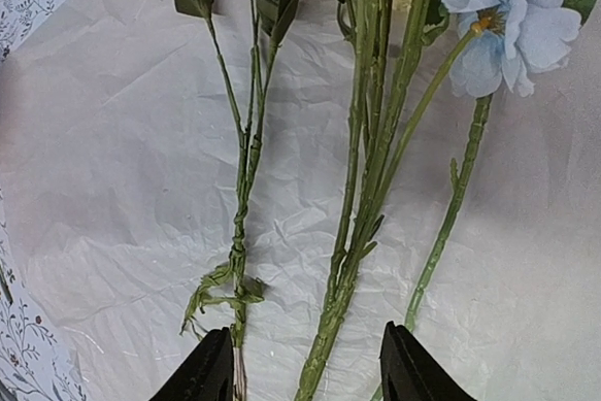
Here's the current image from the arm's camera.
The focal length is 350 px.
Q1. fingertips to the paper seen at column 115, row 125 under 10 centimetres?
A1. nope

